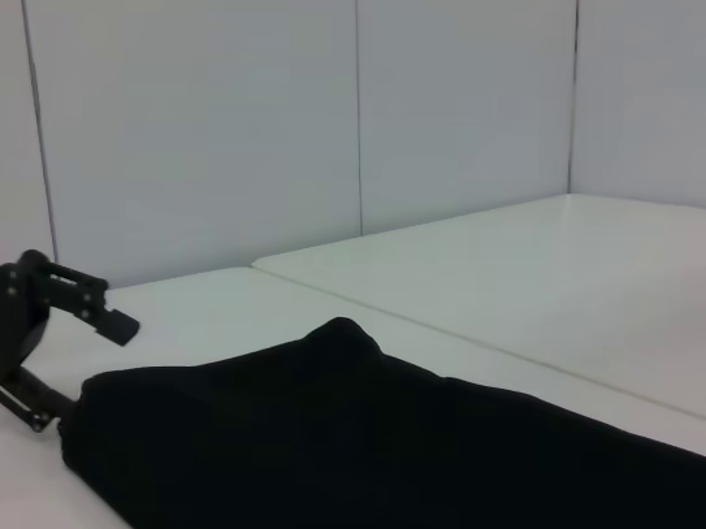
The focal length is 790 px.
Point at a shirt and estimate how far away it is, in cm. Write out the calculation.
Position in the image: (395, 451)
Edge pixels: (60, 435), (633, 435)
Span in pixels = 633 - 60 = 573 px
Actual span: about 32.3 cm
Depth = focal length * actual span / span in pixels = 790 * 32.3 / 573 = 44.5 cm
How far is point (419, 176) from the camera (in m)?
1.05
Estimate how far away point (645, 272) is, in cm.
78.2
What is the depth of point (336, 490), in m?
0.39
